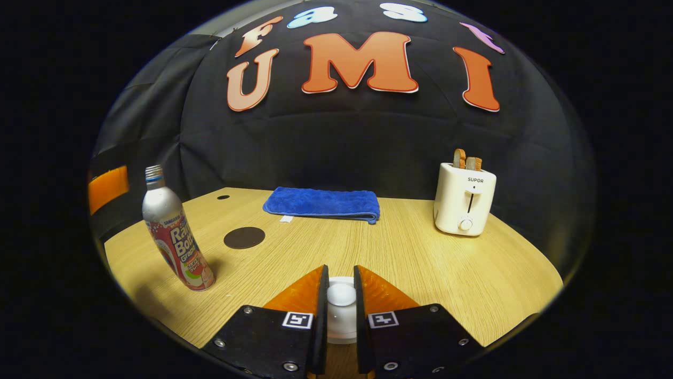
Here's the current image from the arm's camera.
As the crow flies, the teacup lid located at 341,294 to the tabletop located at 412,254 is 0.223 m.
The point at 305,201 appears at a camera distance of 0.496 m.
Between the teacup lid located at 341,294 and the tabletop located at 412,254, the one more in the foreground is the teacup lid.
